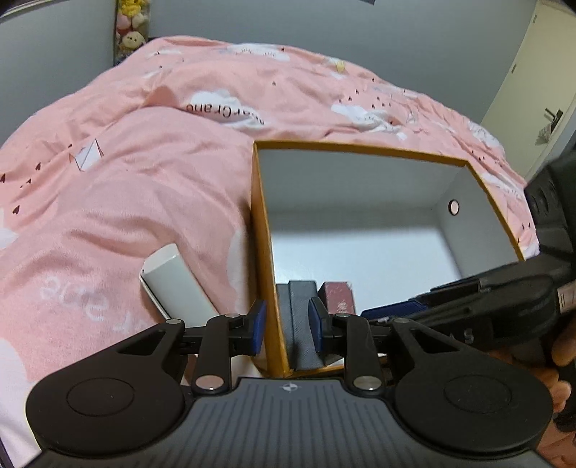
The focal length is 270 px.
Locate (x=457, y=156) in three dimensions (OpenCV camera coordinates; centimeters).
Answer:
(52.5, -26.4, 69.3)

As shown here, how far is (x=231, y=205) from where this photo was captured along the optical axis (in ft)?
0.88

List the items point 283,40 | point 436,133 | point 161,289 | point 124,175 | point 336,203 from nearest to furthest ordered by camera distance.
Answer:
point 161,289
point 124,175
point 336,203
point 436,133
point 283,40

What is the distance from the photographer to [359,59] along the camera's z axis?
1.61 meters

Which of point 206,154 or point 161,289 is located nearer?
point 161,289

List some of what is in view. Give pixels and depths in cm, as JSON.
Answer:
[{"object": "orange box", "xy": [264, 252], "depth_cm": 20.7}, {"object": "white box", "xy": [176, 284], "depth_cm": 15.3}, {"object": "soft bed", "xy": [107, 179], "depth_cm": 20.0}]

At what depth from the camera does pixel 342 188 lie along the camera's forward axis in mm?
317

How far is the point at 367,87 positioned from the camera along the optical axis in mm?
758

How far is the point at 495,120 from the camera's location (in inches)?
68.69

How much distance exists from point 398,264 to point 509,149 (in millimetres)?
2329

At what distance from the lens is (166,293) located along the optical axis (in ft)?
0.49

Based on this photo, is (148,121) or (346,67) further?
(346,67)

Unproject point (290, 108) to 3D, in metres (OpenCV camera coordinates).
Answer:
(0.001, -0.264, 0.491)

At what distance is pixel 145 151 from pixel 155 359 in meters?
0.29

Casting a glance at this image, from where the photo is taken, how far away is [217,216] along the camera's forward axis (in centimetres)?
24.7

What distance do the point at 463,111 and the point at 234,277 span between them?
8.582ft

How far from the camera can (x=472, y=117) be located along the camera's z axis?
191.7 centimetres

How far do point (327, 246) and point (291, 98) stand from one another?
345 millimetres
